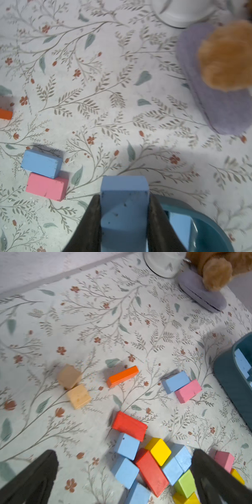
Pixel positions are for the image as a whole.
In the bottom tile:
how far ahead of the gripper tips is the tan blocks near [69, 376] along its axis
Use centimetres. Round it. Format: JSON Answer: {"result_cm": 15}
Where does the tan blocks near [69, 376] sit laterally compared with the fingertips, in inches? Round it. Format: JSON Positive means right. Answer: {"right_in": -4}
